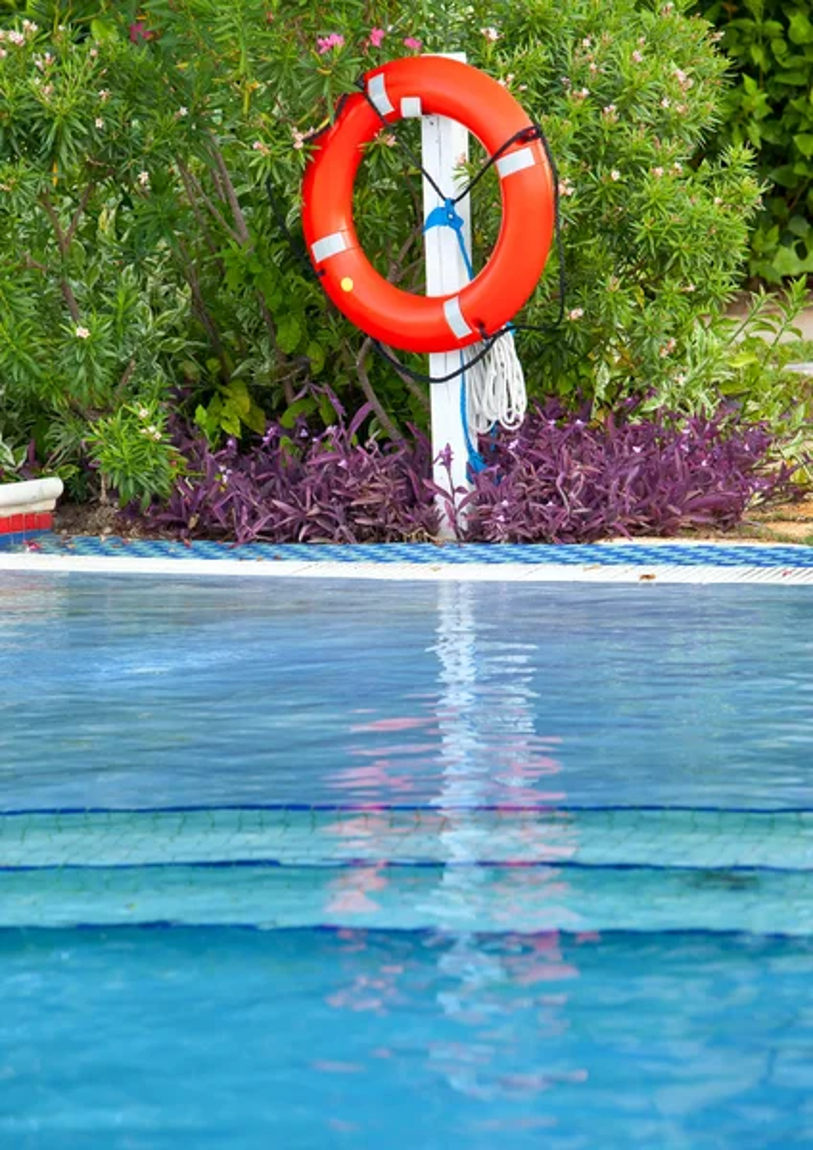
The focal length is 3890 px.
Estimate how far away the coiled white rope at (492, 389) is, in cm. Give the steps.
Opposite edges: (505, 332), (517, 429)
Actual size ≈ 35.3 cm
Size in pixels = √((517 − 505)² + (429 − 332)²) = 98 px
Depth = focal length × actual size / size in pixels = 3890 × 35.3 / 98 = 1401.2 cm
